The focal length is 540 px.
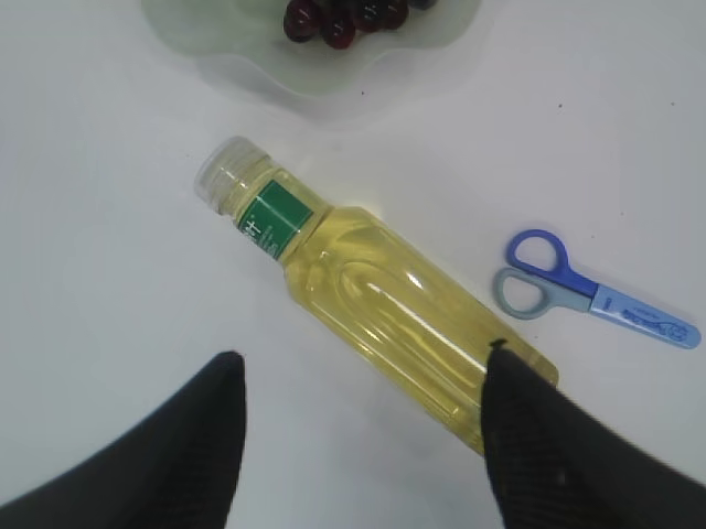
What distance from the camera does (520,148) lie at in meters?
0.319

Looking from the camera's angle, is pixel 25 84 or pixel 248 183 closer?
pixel 248 183

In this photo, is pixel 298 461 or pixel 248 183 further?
pixel 298 461

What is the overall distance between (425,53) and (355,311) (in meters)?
0.160

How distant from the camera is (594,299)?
31.4 centimetres

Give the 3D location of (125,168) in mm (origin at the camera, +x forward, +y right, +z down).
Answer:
(317, -132, -45)

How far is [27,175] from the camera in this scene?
0.316m

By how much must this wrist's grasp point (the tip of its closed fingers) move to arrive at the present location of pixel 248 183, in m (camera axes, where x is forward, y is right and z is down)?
(0.150, -0.054, -0.063)

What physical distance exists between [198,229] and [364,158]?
0.106 metres

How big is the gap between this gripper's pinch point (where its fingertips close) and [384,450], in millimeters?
219

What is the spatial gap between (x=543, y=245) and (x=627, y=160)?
7.0 cm

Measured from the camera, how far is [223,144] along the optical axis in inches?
11.32

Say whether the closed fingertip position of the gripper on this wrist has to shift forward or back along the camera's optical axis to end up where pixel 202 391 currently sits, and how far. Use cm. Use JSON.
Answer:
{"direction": "back", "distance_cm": 2.3}

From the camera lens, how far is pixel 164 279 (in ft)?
1.043

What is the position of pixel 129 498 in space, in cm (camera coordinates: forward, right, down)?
(6.7, -2.7, 3.1)

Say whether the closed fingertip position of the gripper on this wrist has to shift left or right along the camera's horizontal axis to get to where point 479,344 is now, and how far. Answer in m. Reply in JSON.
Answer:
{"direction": "right", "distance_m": 0.059}

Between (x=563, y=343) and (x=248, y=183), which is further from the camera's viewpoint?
(x=563, y=343)

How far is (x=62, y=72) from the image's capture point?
0.316 m

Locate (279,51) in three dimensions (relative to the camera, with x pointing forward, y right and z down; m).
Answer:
(0.317, -0.043, -0.113)

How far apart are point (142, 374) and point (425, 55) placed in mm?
248

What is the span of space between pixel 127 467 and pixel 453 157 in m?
0.273

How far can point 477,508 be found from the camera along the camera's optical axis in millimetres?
321

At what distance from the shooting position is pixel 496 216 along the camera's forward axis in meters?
0.319

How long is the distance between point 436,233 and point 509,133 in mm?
72

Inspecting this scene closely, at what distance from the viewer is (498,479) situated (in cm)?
10.9
